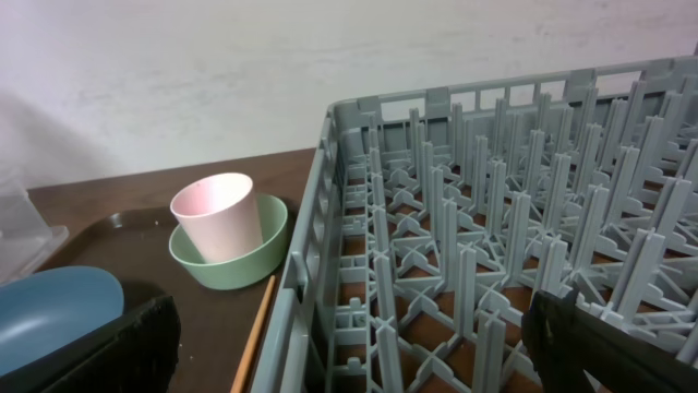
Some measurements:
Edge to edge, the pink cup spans 65 mm.
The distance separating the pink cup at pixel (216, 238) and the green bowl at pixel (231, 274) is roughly 35 mm.
